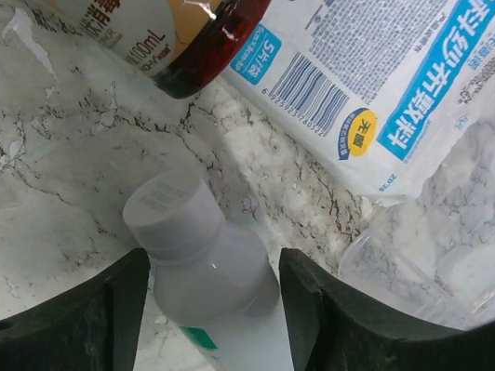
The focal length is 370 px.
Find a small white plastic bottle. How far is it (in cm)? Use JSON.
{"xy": [210, 291], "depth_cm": 12.2}
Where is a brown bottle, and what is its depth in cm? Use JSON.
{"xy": [164, 31], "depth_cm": 7.6}
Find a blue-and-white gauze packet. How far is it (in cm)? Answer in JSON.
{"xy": [396, 77], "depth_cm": 12.7}
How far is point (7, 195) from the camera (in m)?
0.127
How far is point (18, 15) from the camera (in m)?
0.102
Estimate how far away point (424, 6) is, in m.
0.117
